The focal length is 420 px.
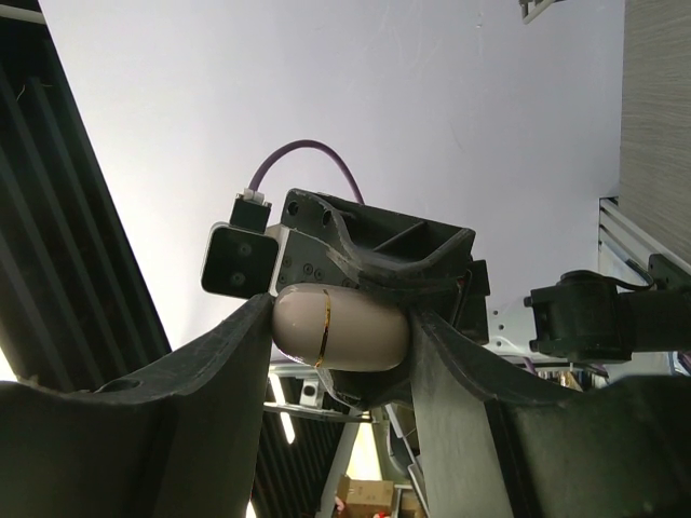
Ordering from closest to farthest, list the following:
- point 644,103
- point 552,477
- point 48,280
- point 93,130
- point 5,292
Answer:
1. point 552,477
2. point 644,103
3. point 93,130
4. point 5,292
5. point 48,280

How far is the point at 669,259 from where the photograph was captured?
0.46 metres

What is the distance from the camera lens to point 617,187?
25.86 inches

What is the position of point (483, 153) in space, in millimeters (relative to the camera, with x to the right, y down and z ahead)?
(220, -169, 681)

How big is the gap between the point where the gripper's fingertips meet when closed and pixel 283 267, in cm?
9.9

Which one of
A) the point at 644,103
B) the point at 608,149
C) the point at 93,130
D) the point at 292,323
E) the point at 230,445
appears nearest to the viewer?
the point at 230,445

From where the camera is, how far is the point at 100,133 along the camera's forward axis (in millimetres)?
814

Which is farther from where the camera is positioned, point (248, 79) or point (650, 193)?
point (248, 79)

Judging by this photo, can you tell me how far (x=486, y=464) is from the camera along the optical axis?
63 mm

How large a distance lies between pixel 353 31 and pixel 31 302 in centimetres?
189.6

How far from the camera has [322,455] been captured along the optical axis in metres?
4.39

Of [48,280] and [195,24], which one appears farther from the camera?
[48,280]

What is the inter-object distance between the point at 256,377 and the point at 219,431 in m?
0.03

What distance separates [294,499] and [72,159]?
10.869 feet

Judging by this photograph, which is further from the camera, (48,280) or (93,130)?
(48,280)

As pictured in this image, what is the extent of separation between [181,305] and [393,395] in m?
0.88

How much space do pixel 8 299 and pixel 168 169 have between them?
1452mm

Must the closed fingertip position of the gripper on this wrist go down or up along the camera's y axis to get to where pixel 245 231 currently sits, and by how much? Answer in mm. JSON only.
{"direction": "up", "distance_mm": 34}

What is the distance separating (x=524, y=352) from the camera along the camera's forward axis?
436mm

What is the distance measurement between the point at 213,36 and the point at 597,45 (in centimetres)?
59.3

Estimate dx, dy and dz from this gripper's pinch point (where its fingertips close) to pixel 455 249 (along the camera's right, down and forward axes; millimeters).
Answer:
(44, -21, 11)

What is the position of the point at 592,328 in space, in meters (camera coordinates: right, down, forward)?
(0.231, 0.066, 0.396)

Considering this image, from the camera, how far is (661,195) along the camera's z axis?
1.549 ft

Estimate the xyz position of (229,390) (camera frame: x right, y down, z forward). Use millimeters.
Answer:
(-25, 28, 90)

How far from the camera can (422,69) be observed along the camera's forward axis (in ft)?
2.15

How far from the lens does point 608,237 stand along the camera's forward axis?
25.66 inches

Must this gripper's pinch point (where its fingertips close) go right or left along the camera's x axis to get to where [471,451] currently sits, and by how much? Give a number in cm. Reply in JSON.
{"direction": "right", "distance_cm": 2.4}
